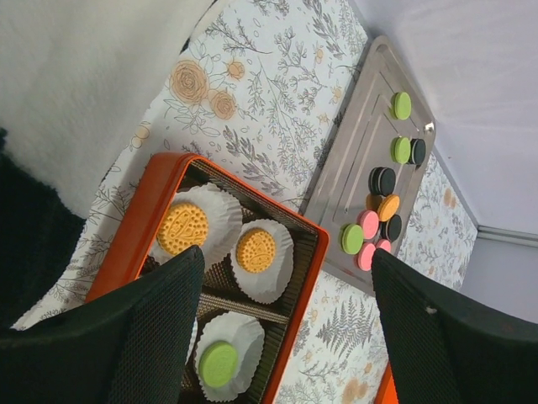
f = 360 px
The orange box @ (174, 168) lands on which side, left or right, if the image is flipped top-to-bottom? Left.
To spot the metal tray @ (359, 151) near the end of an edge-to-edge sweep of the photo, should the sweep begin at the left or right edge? Left.
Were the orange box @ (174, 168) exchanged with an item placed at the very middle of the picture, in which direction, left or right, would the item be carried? Left.
